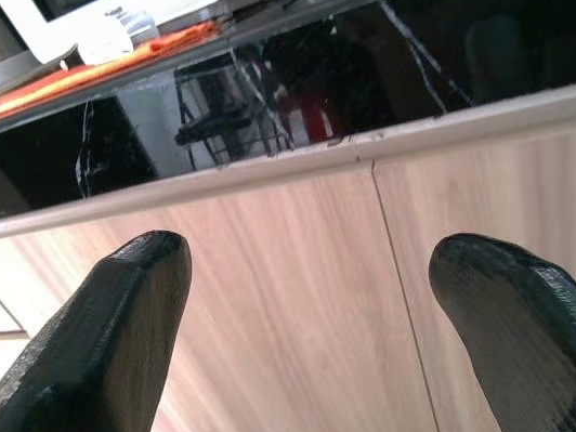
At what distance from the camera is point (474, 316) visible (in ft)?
0.278

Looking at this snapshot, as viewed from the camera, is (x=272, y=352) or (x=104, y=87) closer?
(x=104, y=87)

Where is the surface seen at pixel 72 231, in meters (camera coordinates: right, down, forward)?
(-0.231, 0.016, 0.460)

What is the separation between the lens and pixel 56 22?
0.525 meters

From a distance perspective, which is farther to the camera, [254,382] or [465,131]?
[254,382]

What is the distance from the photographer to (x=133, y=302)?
0.066 metres

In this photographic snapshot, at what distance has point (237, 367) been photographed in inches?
20.71

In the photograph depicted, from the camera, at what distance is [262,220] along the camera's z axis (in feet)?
1.255

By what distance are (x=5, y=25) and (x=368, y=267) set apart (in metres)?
0.577

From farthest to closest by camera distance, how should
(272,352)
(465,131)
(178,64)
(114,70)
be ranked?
(272,352)
(114,70)
(178,64)
(465,131)

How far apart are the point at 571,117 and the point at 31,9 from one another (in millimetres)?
585

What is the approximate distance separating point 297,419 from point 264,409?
0.044m

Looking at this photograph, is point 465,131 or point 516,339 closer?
point 516,339

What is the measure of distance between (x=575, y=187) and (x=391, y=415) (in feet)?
1.106

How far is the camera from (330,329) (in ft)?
1.461

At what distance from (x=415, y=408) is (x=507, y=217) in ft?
0.901

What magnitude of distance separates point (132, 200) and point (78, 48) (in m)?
0.268

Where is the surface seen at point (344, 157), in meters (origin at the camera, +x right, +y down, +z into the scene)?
(0.043, -0.044, 0.328)

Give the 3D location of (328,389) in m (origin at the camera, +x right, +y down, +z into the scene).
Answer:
(0.048, 0.204, 0.505)

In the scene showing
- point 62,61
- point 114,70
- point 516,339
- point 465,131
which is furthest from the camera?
point 62,61

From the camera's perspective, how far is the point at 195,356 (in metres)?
0.536

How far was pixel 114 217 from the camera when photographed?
1.406ft

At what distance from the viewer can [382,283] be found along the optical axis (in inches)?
15.36
